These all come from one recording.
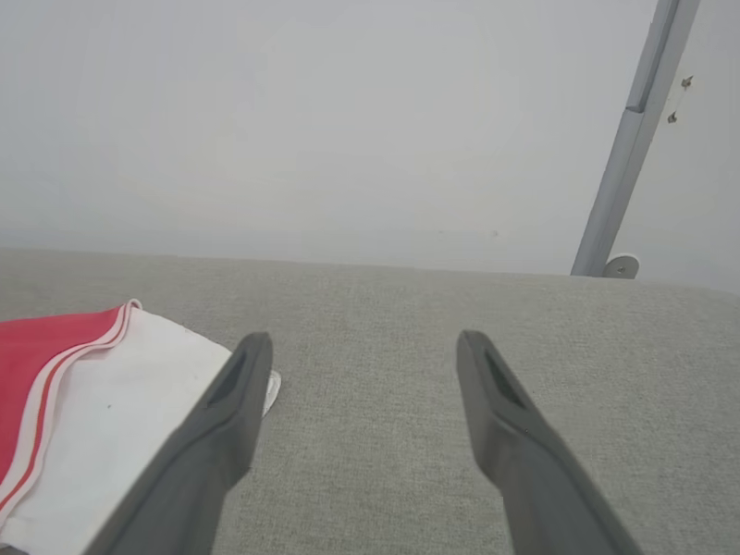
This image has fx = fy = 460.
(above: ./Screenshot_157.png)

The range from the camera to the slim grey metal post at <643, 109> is 20.6 inches.
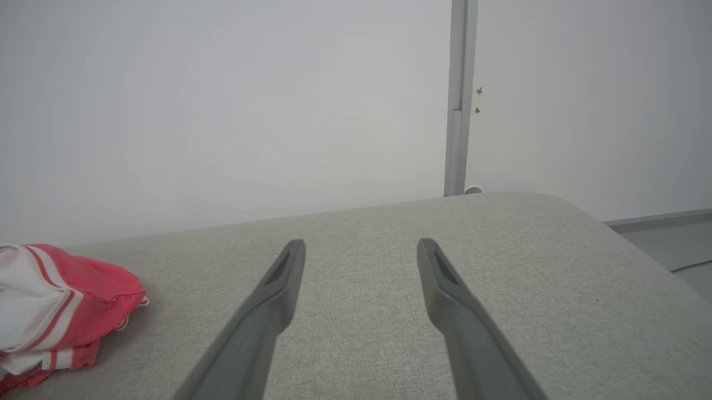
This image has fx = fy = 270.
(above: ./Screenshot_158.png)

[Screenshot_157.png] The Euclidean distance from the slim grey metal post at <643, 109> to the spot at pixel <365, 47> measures 12.8 inches.
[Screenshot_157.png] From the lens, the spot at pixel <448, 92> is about 18.6 inches away.
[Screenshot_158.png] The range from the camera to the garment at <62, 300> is 7.5 inches.
